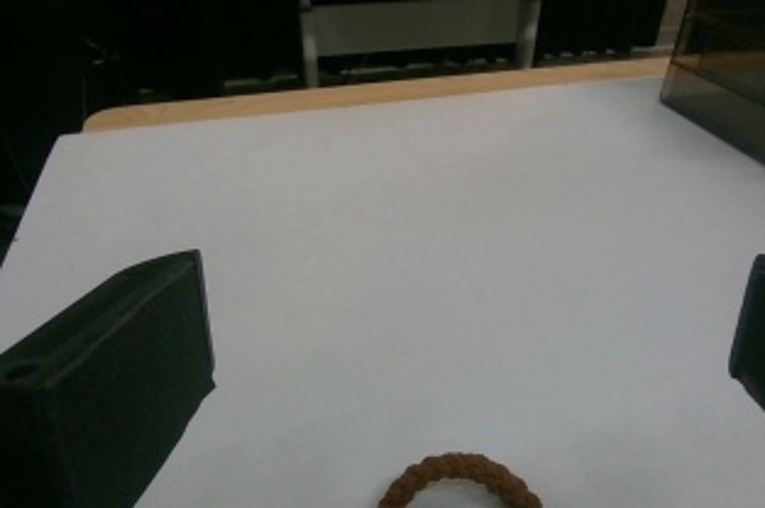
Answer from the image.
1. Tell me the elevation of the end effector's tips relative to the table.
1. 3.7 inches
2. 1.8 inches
1
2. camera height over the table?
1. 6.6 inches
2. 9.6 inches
1
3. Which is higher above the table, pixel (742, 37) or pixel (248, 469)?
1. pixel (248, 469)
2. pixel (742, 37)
2
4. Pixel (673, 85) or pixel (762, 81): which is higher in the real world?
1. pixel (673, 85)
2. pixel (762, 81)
2
